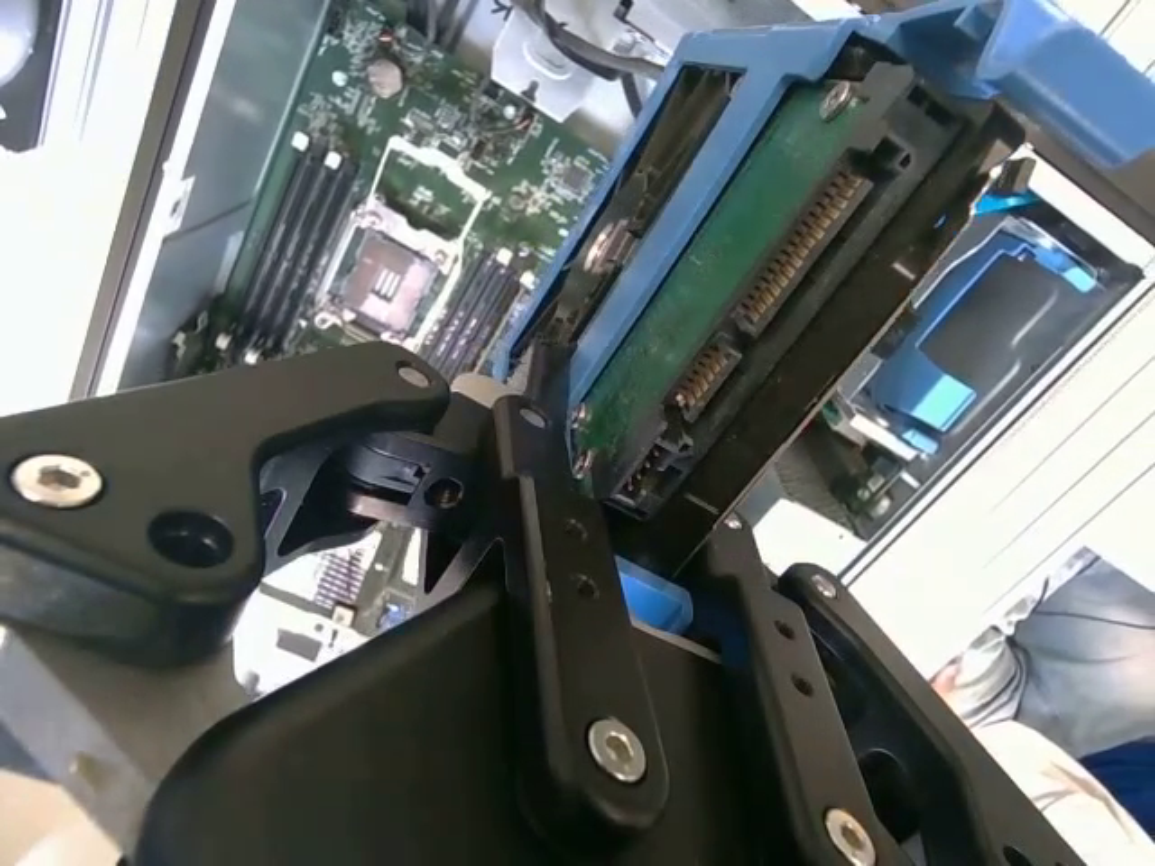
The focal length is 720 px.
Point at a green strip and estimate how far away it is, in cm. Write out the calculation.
Location: (800, 145)
Endpoints: (595, 451), (820, 117)
Apparent size = √((820 - 595)² + (451 - 117)²) = 403 px
Actual size ≈ 6.2 cm
Depth = focal length · actual size / apparent size = 720 · 6.2 / 403 = 11.1 cm
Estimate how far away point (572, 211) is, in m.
0.47
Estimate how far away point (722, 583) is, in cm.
10.7
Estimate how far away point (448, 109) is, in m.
0.44
